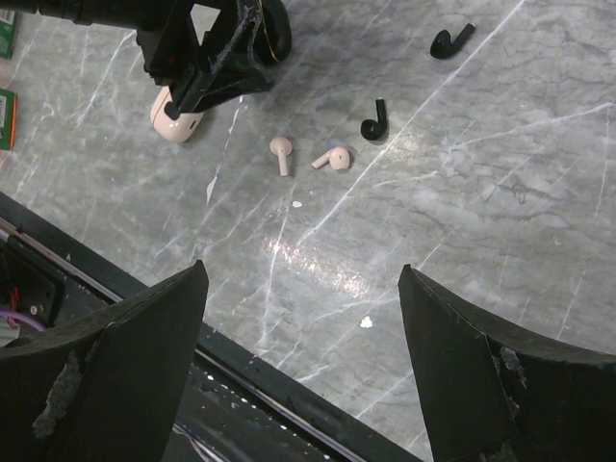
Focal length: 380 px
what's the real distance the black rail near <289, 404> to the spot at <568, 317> I get 220 mm.
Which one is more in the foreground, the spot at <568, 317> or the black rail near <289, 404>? The spot at <568, 317>, I think.
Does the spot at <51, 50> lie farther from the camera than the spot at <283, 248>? Yes
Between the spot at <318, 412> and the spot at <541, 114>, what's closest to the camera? Pretty sure it's the spot at <541, 114>.
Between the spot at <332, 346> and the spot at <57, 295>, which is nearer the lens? The spot at <332, 346> is the nearer one.
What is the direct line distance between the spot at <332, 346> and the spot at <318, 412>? About 59 mm.
